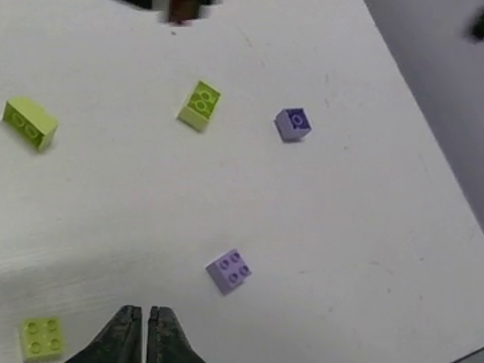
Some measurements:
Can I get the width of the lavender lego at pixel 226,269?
Approximately 37 millimeters.
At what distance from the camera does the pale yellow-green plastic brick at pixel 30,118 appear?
Approximately 483 millimeters.
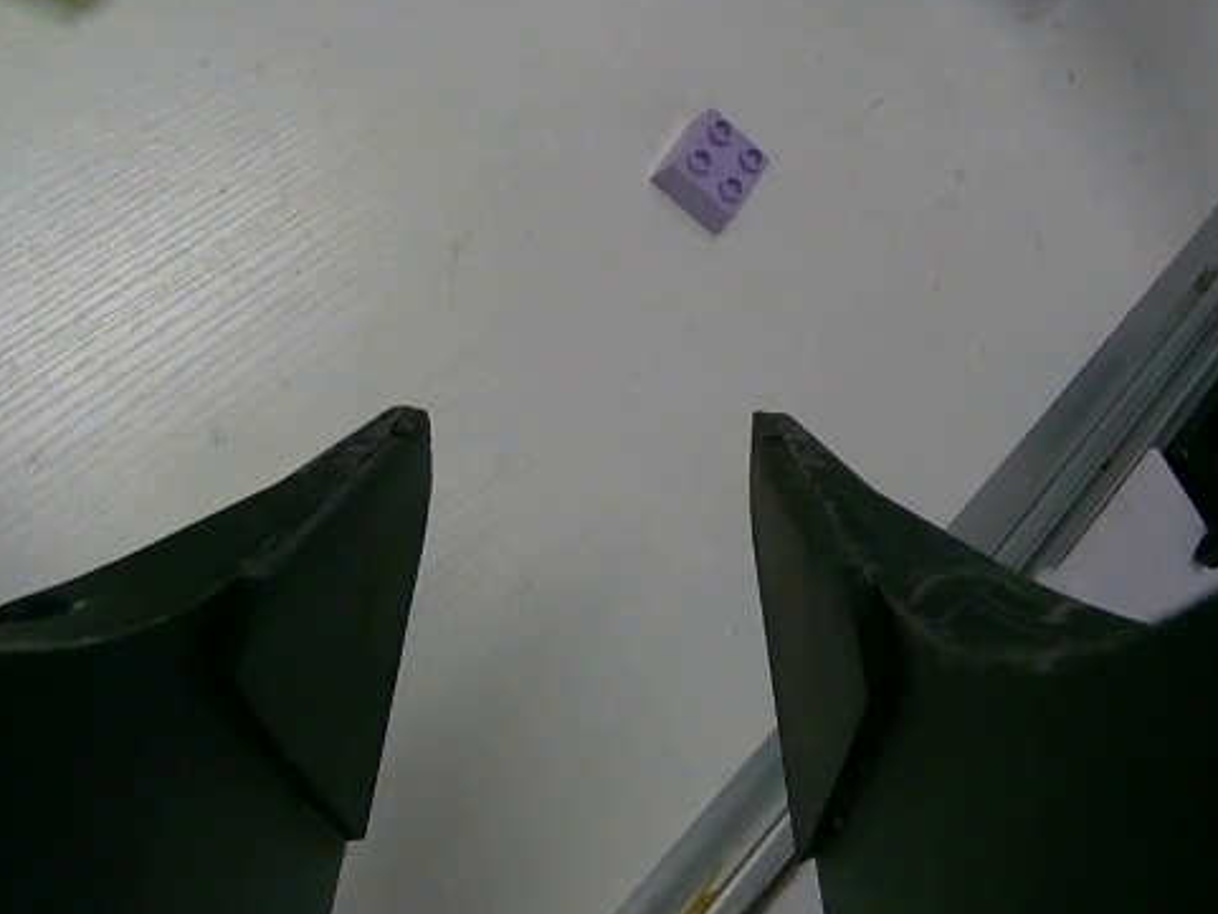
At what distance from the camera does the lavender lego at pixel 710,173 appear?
Approximately 374 millimeters.
